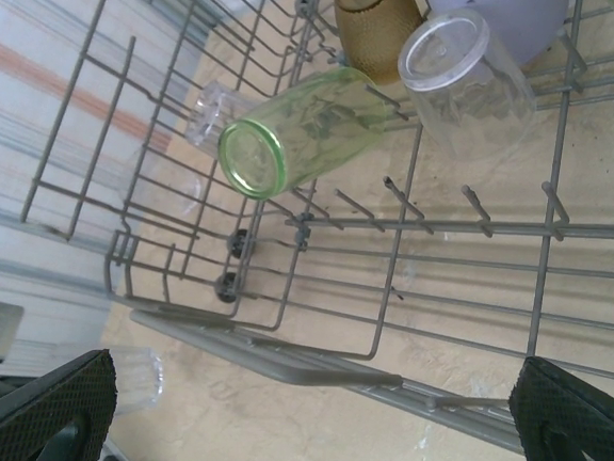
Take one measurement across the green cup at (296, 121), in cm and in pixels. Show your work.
True size ≈ 6.8 cm
Opposite edges: (282, 93), (322, 173)
Apparent size = √((322 - 282)² + (173 - 93)²) = 89 px
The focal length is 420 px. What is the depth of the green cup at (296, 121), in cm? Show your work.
Distance = focal length × true size / apparent size = 420 × 6.8 / 89 = 32.1 cm
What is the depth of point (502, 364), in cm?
29.1
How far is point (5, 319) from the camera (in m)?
0.30
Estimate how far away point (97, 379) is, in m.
0.09
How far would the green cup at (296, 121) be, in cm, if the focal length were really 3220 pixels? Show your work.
Distance = focal length × true size / apparent size = 3220 × 6.8 / 89 = 246.0 cm
